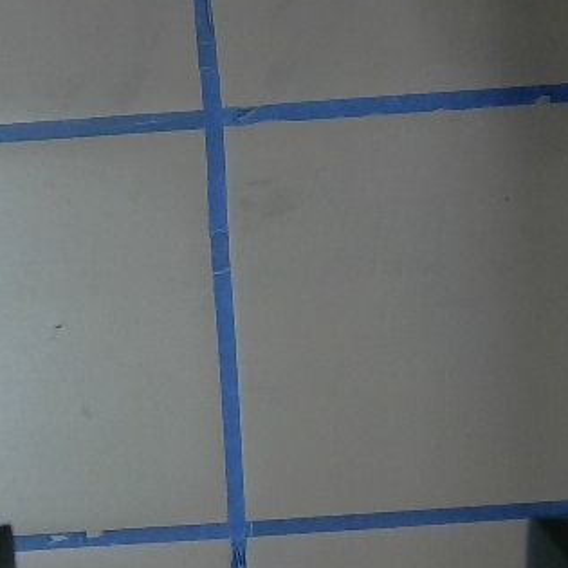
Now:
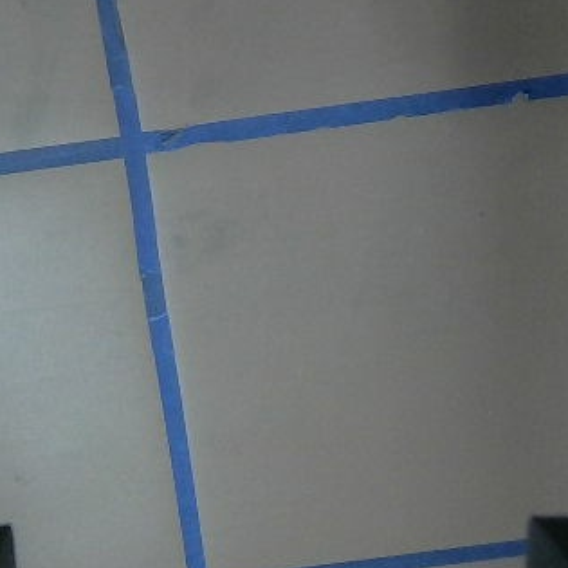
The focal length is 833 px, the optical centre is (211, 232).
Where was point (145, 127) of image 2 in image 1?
[225, 103]
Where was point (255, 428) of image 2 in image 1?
[298, 379]
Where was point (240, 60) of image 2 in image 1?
[309, 52]
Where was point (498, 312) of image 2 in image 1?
[517, 288]
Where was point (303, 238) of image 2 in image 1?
[352, 210]
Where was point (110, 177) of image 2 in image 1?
[192, 145]
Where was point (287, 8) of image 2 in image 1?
[352, 11]
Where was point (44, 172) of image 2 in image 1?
[135, 136]
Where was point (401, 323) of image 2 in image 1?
[432, 292]
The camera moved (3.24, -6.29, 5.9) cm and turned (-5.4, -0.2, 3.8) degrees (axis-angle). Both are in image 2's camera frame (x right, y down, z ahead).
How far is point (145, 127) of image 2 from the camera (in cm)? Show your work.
In image 1: (225, 103)
Lens distortion: small
Corrected for the turn = (225, 103) rotated by (5.4, 0.2, -3.8) degrees = (217, 20)
Disparity in y = 20 - 127 = -107 px
Pixels from centre = 20 - 232 = -212 px
Depth = (focal length × move down - pixels from centre × move ahead) / disparity = (833 × (-6.29) - (-212) × 5.9) / (-107) = (-5239.57 - (-1250.8)) / (-107) = -3988.77 / (-107) = 37.3 cm
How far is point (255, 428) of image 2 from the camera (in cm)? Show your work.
In image 1: (298, 379)
Lens distortion: small
Corrected for the turn = (298, 379) rotated by (5.4, 0.2, -3.8) degrees = (307, 293)
Disparity in y = 293 - 428 = -135 px
Pixels from centre = 293 - 232 = 61 px
Depth = (focal length × move down - pixels from centre × move ahead) / disparity = (833 × (-6.29) - 61 × 5.9) / (-135) = (-5239.57 - 359.9) / (-135) = -5599.47 / (-135) = 41.5 cm
